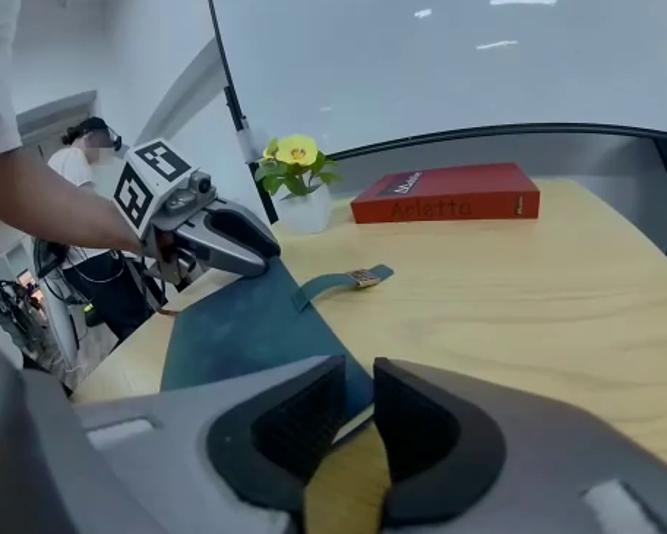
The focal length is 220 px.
Which sits in front relative to the camera, point <274, 294> or point <433, 128>?
Options: point <433, 128> | point <274, 294>
point <274, 294>
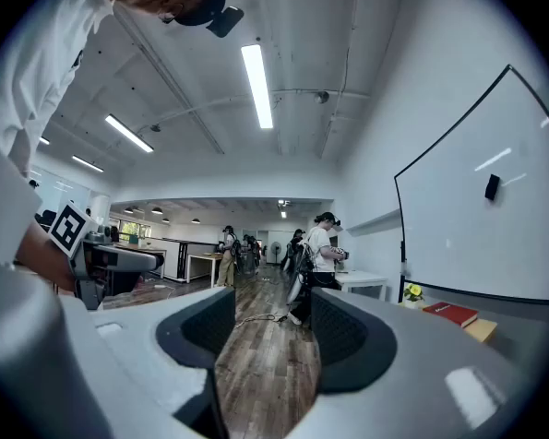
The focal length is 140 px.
Which sits in front relative to the camera, point <181, 274> or point <142, 176>?
Options: point <181, 274> | point <142, 176>
point <181, 274>
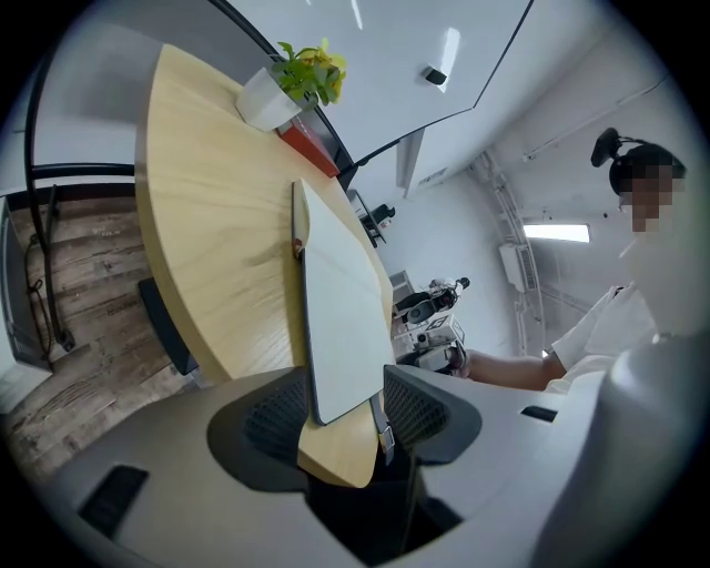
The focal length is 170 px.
Which sits in front relative to the camera, point <423, 259> or point <447, 168>?
Options: point <423, 259> | point <447, 168>
point <447, 168>
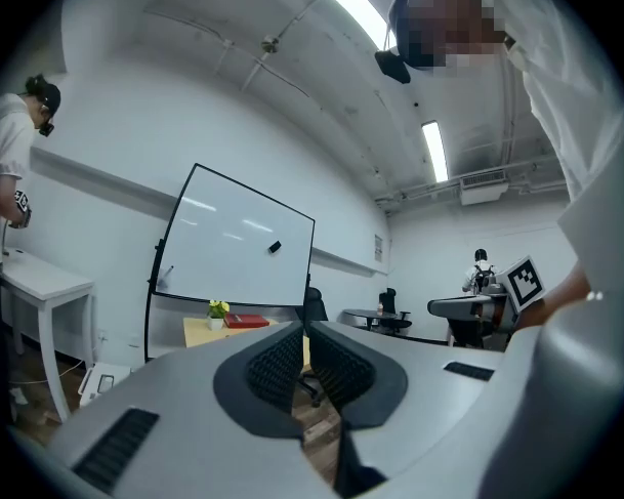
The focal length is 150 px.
Which sits in front relative to the camera, point <409, 261> or point <392, 325>?
Options: point <392, 325> | point <409, 261>
point <392, 325>
